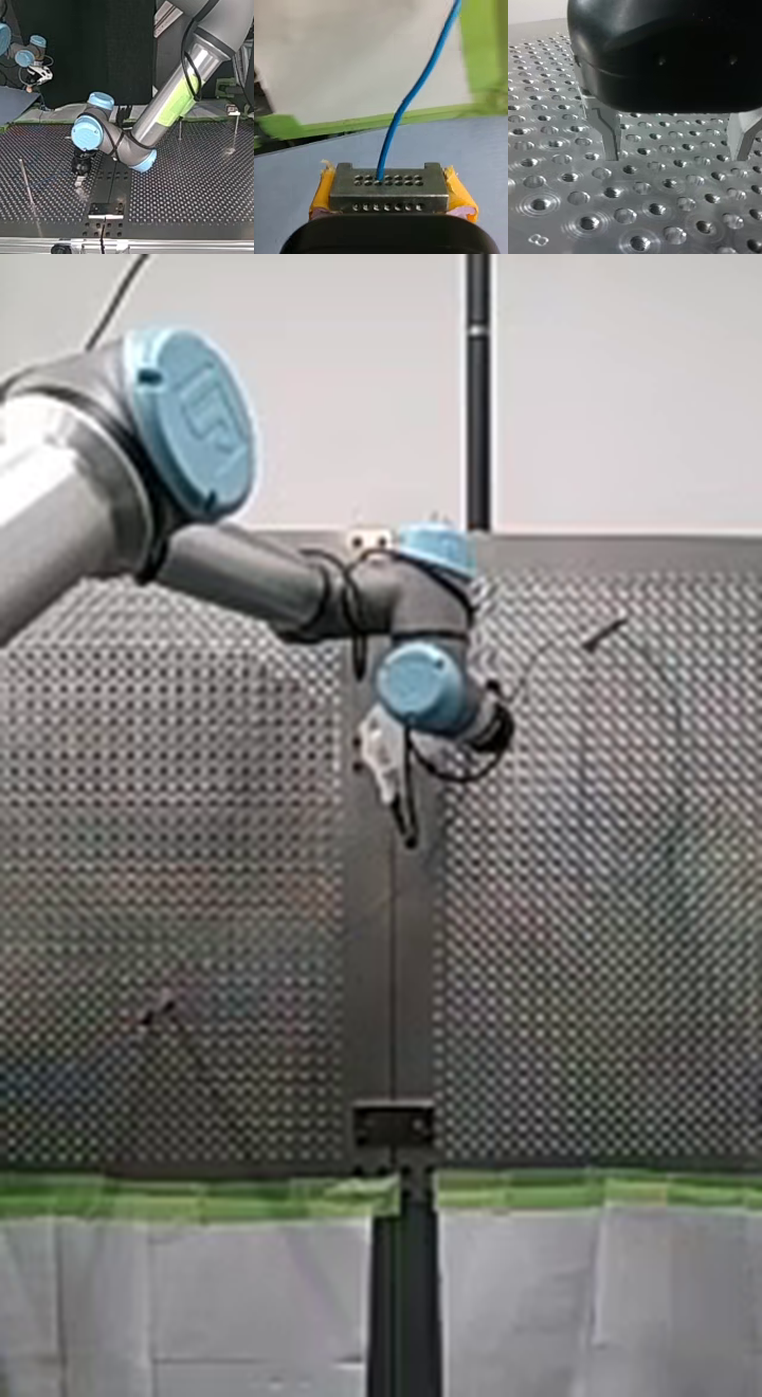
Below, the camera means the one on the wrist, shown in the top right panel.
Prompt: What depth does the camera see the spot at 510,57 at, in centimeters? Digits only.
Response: 26.8

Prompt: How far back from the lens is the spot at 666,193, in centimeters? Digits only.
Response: 13.9

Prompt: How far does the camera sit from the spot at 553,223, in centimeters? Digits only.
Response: 11.4

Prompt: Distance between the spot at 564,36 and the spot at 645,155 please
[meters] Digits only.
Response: 0.244

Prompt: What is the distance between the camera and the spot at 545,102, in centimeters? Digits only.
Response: 20.2

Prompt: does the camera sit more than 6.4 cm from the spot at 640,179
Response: yes

